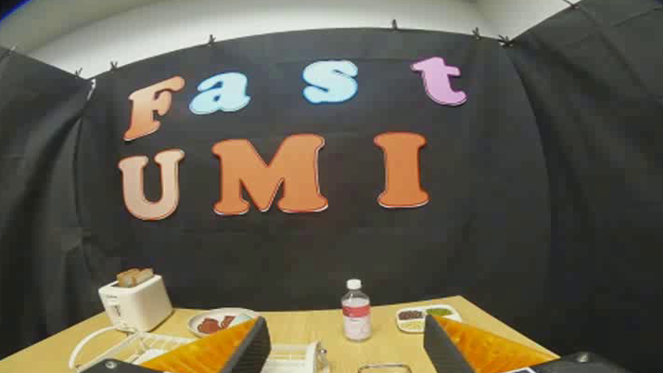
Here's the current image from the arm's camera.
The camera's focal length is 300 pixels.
- the depth at the white toaster at (x=134, y=302)? I need it in millimeters. Tell me briefly.
- 599 millimetres.
- Straight-line distance, the surface at (x=145, y=187) to the surface at (x=139, y=93)? I need it in millimeters. Answer in a sentence.
- The distance is about 423 millimetres.
- Between the surface at (x=207, y=70) and the white toaster at (x=134, y=302), what's the distance? I need it in millimeters. Tell me briefly.
- Around 868 millimetres.
- The surface at (x=153, y=106) is how far from the surface at (x=367, y=19)? I need it in millimeters. Answer in a sentence.
- I get 882 millimetres.
